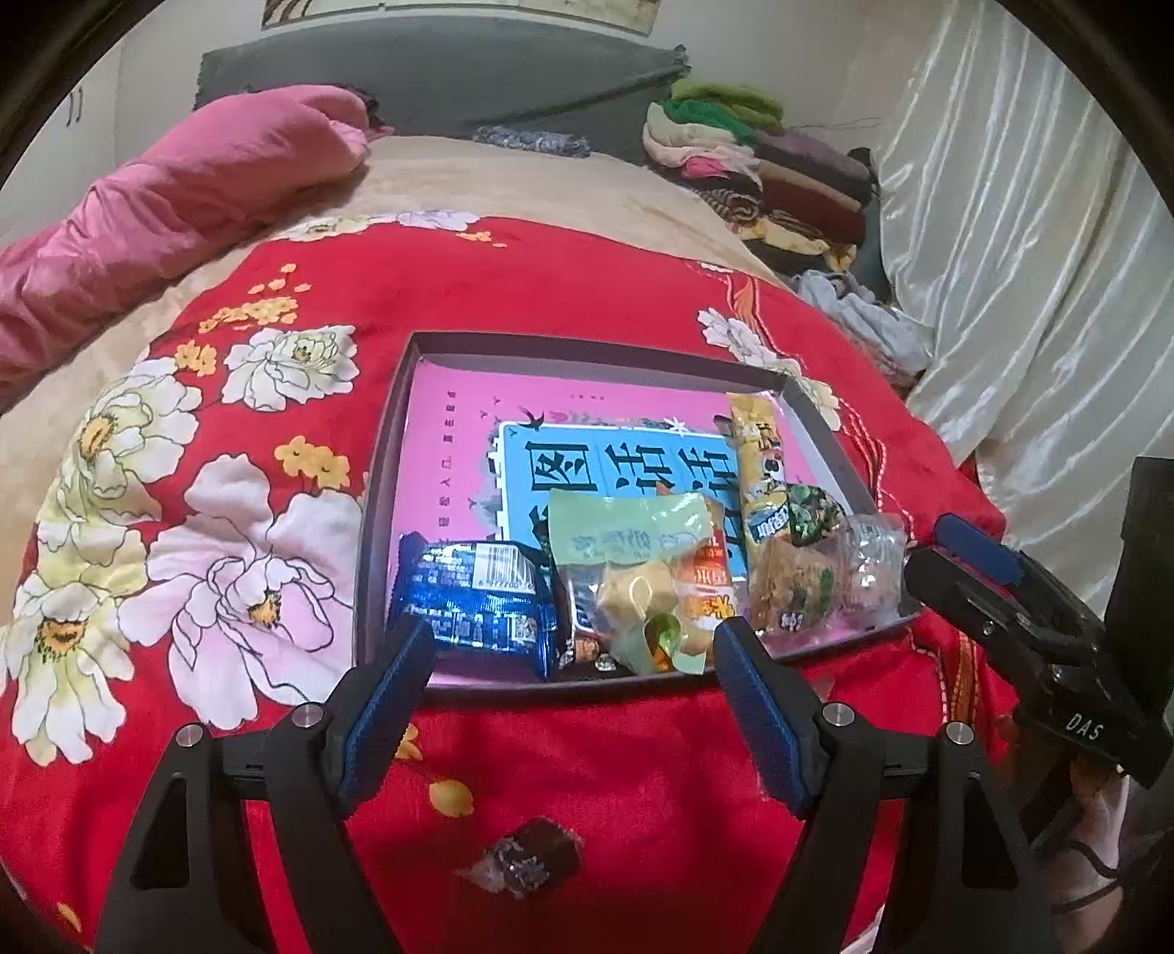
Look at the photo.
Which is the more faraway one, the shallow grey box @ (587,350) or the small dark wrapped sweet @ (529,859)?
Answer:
The shallow grey box.
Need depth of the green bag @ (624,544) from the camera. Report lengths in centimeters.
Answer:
19.8 cm.
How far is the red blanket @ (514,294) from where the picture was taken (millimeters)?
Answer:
391 mm.
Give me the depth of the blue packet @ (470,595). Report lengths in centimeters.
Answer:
17.4 cm.
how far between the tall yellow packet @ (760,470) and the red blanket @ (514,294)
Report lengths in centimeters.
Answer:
28.6 cm.
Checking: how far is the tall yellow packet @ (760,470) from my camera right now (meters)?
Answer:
0.232 m.
